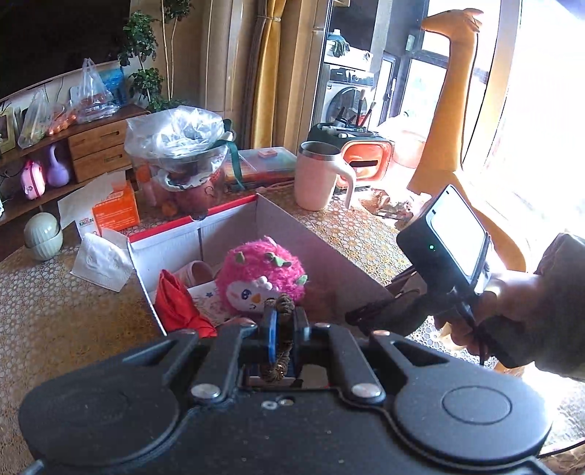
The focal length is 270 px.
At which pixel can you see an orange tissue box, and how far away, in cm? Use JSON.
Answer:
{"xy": [113, 207], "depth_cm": 41.7}

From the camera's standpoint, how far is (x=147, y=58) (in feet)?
3.838

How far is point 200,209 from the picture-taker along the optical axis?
1.667 feet

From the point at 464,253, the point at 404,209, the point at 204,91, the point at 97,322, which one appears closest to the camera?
the point at 464,253

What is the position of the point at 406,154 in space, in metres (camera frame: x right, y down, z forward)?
(1.155, -0.916, 2.362)

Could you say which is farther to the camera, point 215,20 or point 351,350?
point 215,20

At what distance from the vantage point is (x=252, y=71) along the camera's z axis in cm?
138.9

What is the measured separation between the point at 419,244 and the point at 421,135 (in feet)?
9.200

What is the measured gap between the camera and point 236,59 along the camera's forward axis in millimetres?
1337

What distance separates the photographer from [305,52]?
52.56 inches

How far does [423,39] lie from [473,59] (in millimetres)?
2006

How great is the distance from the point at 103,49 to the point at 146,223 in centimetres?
145.1

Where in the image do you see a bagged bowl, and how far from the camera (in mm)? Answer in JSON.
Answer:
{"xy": [178, 154], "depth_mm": 400}

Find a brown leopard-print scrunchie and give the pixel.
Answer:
(282, 304)

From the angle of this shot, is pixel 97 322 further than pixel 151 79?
No

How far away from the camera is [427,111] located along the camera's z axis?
2.285 meters

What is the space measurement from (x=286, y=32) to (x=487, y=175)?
1.370 meters

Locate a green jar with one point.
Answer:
[44, 235]

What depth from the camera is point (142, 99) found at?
1351 mm

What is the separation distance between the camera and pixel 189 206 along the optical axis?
0.501 m

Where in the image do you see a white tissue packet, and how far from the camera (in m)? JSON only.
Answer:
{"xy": [101, 261], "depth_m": 0.375}

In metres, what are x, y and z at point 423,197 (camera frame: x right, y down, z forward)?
(0.359, -0.135, 0.649)
